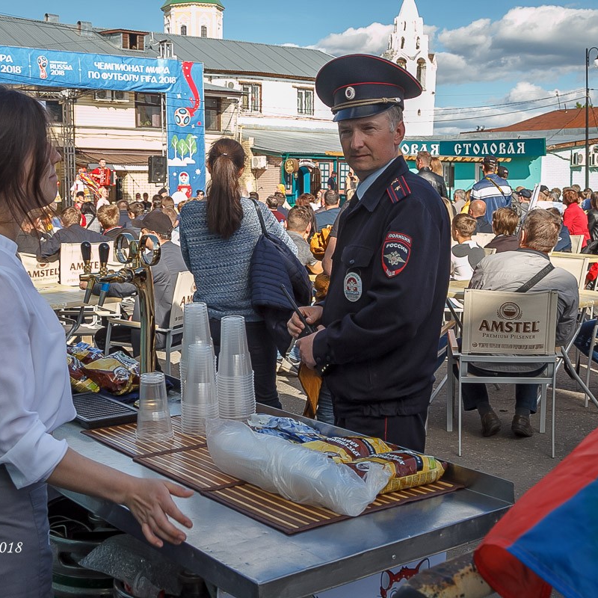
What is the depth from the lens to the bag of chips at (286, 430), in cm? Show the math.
Edge pixels: (249, 418), (324, 438)
Actual size across the view ~ 20.9 cm
Apparent size = sqrt((324 - 249)**2 + (438 - 418)**2) = 78 px
Focal length ~ 820 px
Distance = focal length * actual size / apparent size = 820 * 20.9 / 78 = 219.7 cm
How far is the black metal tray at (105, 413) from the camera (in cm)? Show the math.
Edge pixels: (74, 418), (137, 412)
Actual size across the view ~ 20.2 cm
Apparent size = sqrt((137 - 74)**2 + (418 - 412)**2) = 63 px
Distance = focal length * actual size / apparent size = 820 * 20.2 / 63 = 262.9 cm
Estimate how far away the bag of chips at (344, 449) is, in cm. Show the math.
Edge pixels: (312, 449), (396, 447)
Actual size across the view ~ 20.8 cm
Apparent size = sqrt((396 - 312)**2 + (449 - 447)**2) = 84 px
Distance = focal length * actual size / apparent size = 820 * 20.8 / 84 = 203.0 cm
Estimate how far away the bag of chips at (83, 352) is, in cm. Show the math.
Edge pixels: (69, 345), (96, 359)
Actual size across the view ~ 11.7 cm
Apparent size = sqrt((96 - 69)**2 + (359 - 345)**2) = 30 px
Distance = focal length * actual size / apparent size = 820 * 11.7 / 30 = 319.8 cm
